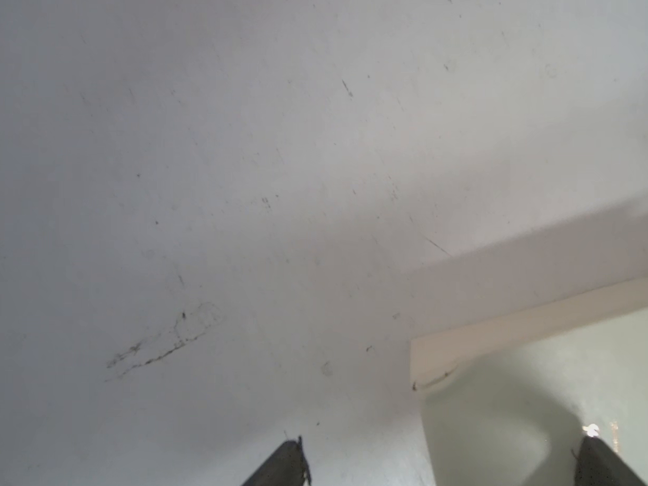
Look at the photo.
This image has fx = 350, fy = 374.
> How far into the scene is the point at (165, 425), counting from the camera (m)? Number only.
0.135
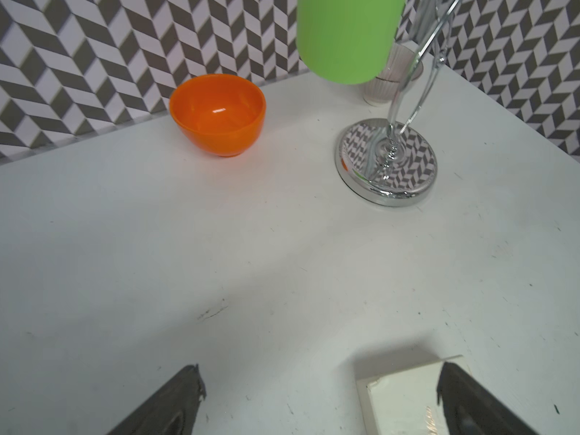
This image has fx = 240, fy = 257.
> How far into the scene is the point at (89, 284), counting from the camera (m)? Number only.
0.249
